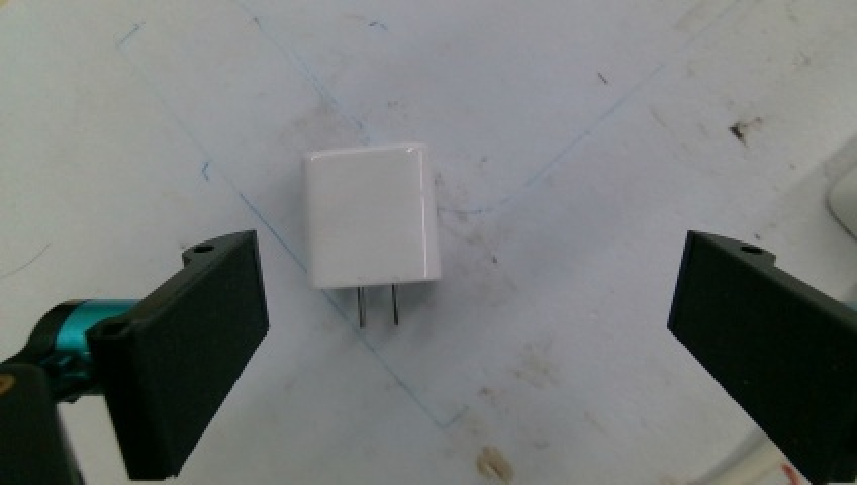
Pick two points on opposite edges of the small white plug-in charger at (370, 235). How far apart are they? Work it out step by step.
Real size ≈ 4.4 cm
Edges: (308, 239), (437, 232)
Size in pixels = √((437 - 308)² + (239 - 232)²) = 129 px
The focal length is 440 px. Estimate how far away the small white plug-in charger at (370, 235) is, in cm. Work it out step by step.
Distance from the camera = focal length × real size / size in pixels = 440 × 4.4 / 129 = 15.0 cm
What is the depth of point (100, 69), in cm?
18.7
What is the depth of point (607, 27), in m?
0.181
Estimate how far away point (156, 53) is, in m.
0.186
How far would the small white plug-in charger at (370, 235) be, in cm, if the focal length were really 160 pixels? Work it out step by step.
Distance from the camera = focal length × real size / size in pixels = 160 × 4.4 / 129 = 5.5 cm
